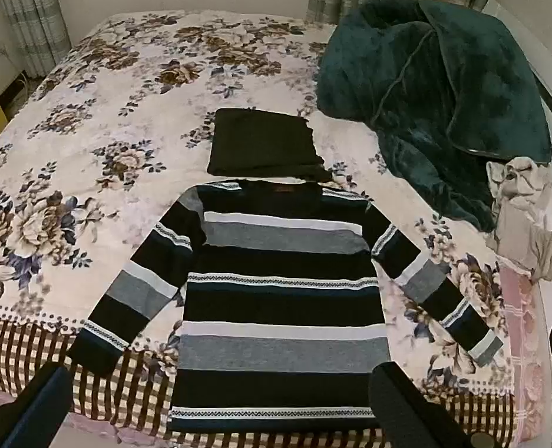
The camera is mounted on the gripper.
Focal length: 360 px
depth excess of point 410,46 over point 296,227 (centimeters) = 17.0
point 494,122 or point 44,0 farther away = point 44,0
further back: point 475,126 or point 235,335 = point 475,126
